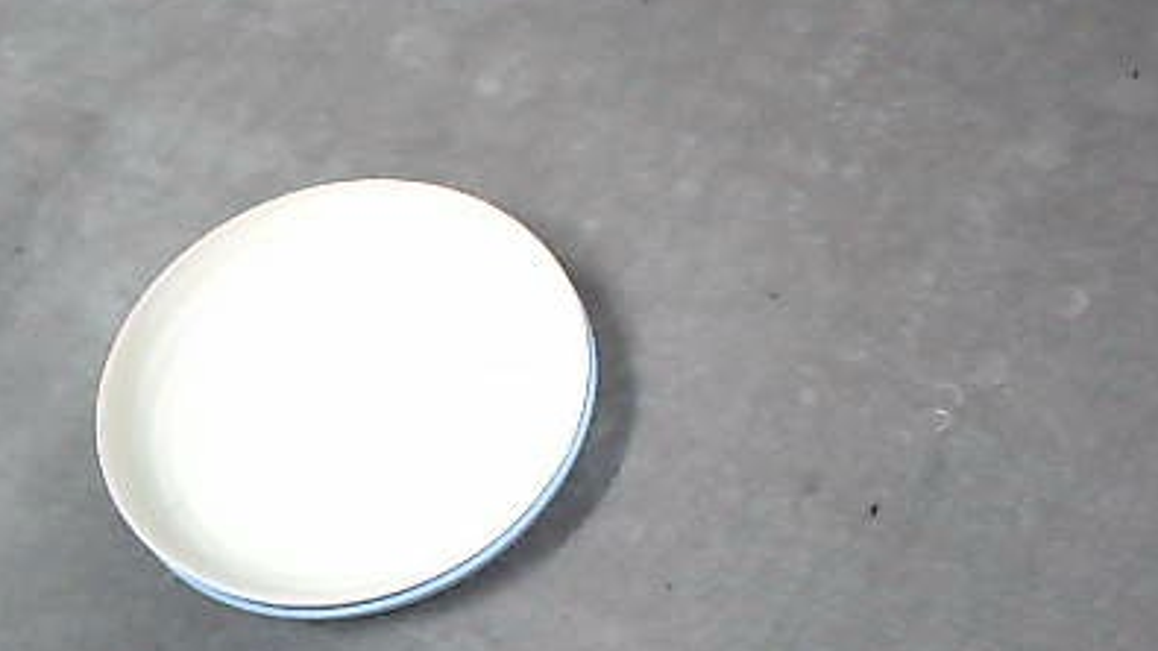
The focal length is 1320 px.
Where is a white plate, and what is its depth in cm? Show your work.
Pixel: (350, 388)
Edge pixels: (174, 570), (520, 224)
Size in pixels = sqrt((520 - 174)^2 + (570 - 224)^2) = 489 px
Physical size ≈ 20.1 cm
Distance = focal length * physical size / size in pixels = 1320 * 20.1 / 489 = 54.3 cm
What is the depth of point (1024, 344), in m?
0.499
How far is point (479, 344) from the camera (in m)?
0.544
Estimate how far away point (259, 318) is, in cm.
58.5
